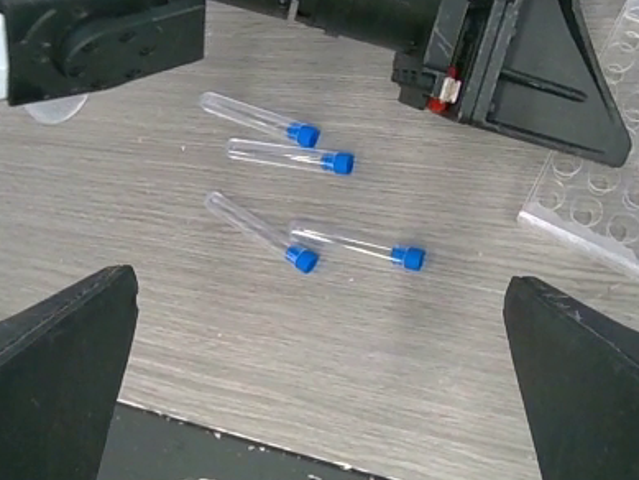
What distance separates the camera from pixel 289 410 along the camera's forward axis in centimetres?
38.9

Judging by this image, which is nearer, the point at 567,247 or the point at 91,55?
the point at 91,55

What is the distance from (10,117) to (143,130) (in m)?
0.118

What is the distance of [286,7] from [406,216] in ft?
0.495

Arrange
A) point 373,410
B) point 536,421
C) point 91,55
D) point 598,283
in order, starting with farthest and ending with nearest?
point 373,410
point 598,283
point 91,55
point 536,421

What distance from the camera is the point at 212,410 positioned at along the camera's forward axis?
16.00 inches

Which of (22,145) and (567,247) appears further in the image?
(22,145)

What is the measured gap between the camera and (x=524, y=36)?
10.02 inches

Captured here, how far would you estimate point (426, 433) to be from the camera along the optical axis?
1.188 feet

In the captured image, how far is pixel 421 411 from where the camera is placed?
0.364 meters

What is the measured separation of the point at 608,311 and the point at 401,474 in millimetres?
144

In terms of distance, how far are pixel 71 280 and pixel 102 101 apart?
0.415ft

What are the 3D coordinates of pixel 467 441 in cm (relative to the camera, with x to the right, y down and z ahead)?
(8.1, 11.0, 35.4)

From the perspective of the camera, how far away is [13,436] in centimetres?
9.6

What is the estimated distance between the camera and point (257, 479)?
1.293 ft

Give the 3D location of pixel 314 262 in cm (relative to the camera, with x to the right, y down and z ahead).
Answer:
(-0.3, 1.3, 38.4)

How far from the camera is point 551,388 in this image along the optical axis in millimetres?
121

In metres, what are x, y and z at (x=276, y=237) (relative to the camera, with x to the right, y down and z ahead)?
(-0.026, -0.002, 0.398)

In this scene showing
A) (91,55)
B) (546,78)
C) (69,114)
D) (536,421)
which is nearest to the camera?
(536,421)

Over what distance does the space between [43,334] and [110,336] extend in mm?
32

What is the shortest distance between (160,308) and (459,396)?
197 millimetres

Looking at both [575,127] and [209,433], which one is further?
[209,433]

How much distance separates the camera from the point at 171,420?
41.6 centimetres
